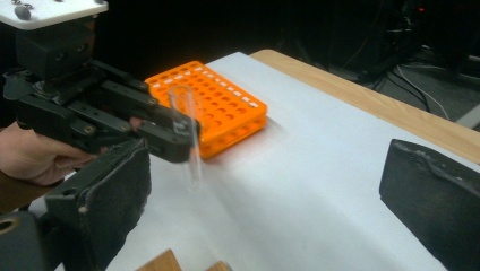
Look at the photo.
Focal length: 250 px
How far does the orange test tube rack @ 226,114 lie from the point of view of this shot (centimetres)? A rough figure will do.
Approximately 37 cm

